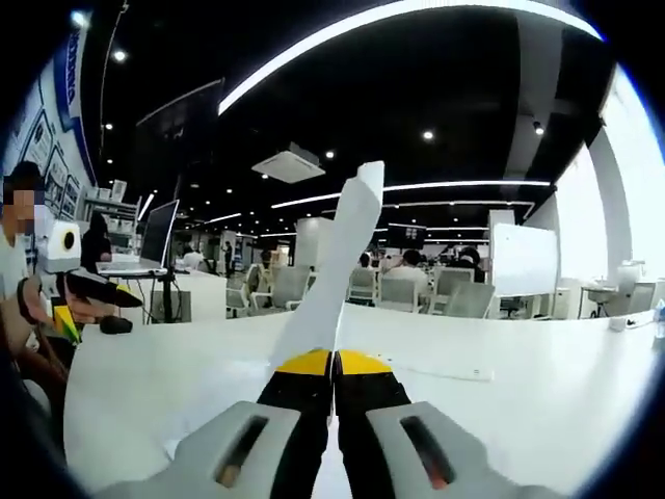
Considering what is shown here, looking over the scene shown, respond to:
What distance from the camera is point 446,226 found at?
16.959 ft

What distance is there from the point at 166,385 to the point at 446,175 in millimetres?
4634

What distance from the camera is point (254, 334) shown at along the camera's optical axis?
0.555 meters

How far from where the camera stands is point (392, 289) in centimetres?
229.1

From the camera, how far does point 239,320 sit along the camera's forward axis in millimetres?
666

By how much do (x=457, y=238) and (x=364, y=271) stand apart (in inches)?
128.22

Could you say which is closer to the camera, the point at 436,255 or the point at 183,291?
the point at 183,291

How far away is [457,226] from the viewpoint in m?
5.129

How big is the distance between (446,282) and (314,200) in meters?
3.706

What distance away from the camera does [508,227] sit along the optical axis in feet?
4.531

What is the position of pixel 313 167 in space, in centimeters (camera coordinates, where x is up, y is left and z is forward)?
(137.0, 31.8, 334.3)

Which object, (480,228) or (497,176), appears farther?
(480,228)

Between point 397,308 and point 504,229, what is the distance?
1380mm

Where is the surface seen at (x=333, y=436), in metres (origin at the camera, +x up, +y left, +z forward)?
(-0.220, 0.000, 0.194)

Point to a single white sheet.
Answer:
(339, 260)

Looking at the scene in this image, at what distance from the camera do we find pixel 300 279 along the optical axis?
2.586 meters

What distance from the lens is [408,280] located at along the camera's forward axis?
2.217m
